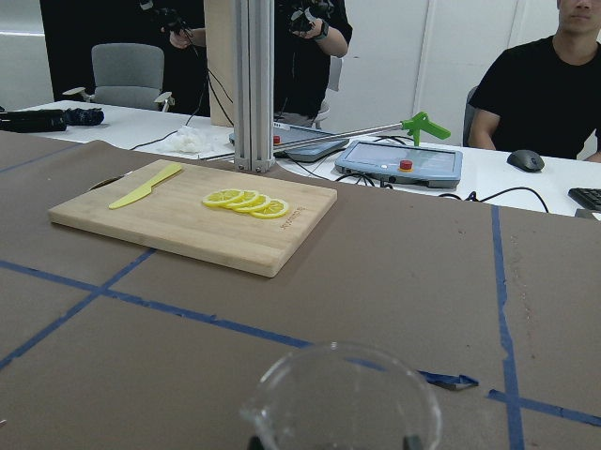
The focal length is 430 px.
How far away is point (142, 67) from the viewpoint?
102.66 inches

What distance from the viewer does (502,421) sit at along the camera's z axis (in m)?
0.322

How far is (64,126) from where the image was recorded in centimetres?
134.3

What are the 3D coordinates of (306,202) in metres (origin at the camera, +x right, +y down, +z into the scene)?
(0.007, -0.031, 0.621)

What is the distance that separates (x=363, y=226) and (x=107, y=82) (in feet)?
8.439

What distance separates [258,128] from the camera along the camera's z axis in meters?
0.719

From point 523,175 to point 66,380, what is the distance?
1.087 metres

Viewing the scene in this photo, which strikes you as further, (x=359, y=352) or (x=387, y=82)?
(x=387, y=82)

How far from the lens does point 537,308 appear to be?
0.445 metres

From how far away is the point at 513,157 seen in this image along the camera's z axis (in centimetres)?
117.7

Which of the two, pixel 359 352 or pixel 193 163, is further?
pixel 193 163

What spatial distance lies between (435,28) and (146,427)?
2.434 metres

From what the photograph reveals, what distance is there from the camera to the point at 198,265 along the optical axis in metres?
0.498

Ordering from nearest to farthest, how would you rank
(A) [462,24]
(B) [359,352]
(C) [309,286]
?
(B) [359,352] < (C) [309,286] < (A) [462,24]

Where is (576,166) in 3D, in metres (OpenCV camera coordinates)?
(0.745, -0.155, 1.176)

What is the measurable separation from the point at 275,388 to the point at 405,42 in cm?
237.8

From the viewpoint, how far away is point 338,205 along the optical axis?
2.158 ft

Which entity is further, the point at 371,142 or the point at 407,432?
the point at 371,142

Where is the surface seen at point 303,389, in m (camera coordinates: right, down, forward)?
(0.002, 0.126, 0.329)

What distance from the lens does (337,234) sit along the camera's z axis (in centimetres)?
57.5

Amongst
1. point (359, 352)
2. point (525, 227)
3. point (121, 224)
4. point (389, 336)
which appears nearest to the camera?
point (359, 352)

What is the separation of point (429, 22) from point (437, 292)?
2192 mm

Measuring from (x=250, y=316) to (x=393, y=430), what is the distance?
17.5 cm
